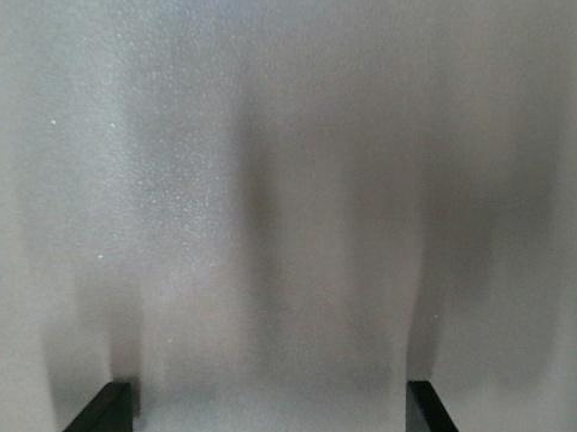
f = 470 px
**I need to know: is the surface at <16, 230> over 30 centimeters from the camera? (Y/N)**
N

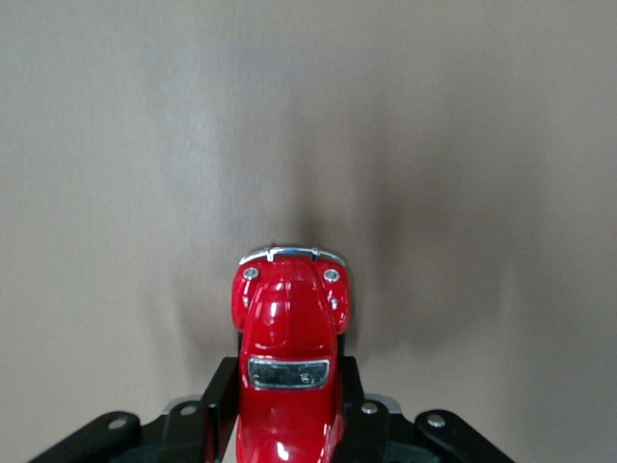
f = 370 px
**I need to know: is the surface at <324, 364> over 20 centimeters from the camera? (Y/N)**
N

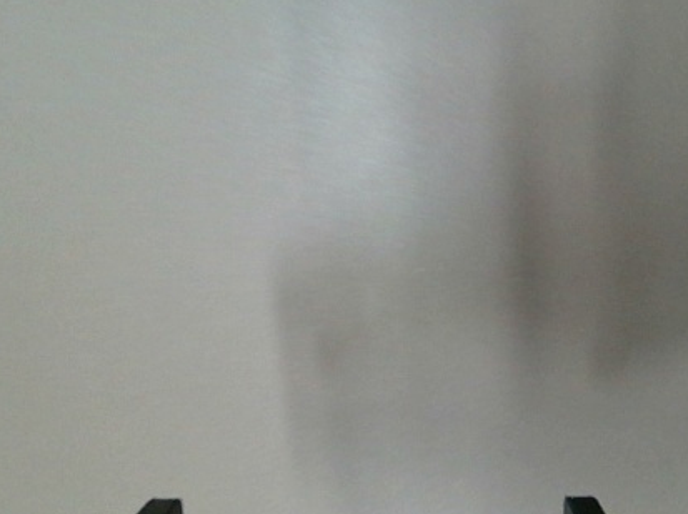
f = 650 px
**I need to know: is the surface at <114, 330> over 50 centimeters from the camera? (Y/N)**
N

